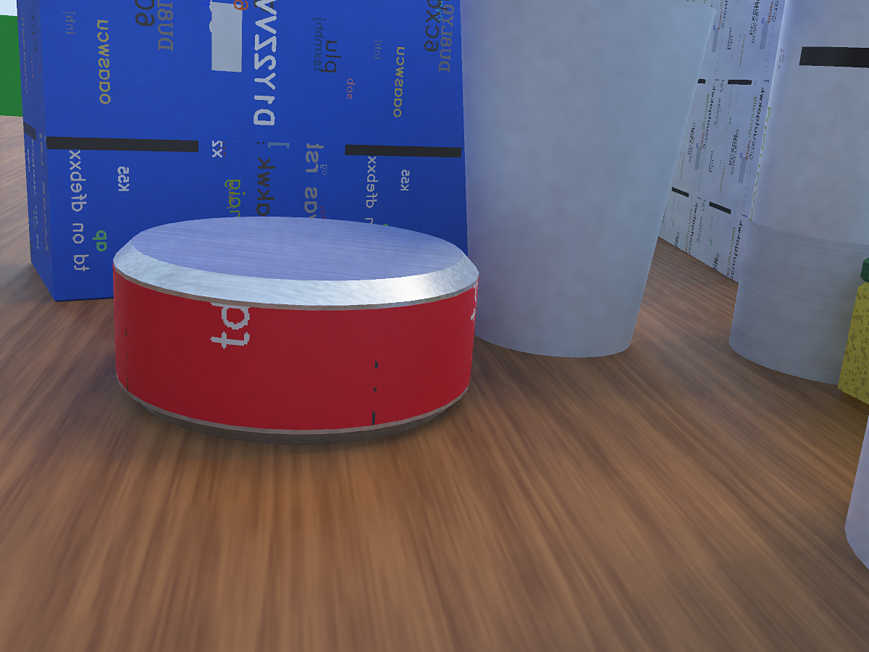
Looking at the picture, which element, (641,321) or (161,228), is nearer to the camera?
(161,228)

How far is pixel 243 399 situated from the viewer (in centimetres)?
17.6

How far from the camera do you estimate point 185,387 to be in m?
0.179

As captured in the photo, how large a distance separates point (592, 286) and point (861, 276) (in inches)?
2.73

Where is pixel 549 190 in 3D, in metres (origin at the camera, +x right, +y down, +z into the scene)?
(0.031, -0.037, 0.239)

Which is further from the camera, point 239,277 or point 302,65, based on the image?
point 302,65

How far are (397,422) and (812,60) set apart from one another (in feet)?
0.501

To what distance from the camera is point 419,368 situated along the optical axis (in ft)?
0.613

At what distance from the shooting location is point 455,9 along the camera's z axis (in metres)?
0.315

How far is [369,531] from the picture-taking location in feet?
0.494

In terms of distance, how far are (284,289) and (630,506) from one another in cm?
7.8

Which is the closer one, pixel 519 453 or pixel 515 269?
pixel 519 453

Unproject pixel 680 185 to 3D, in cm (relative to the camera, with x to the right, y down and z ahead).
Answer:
(12.5, -7.2, 44.9)

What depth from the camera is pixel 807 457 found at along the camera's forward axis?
0.642 ft

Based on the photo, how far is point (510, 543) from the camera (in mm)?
150

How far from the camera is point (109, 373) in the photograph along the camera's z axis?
8.52 inches

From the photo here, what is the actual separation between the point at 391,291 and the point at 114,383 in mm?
77
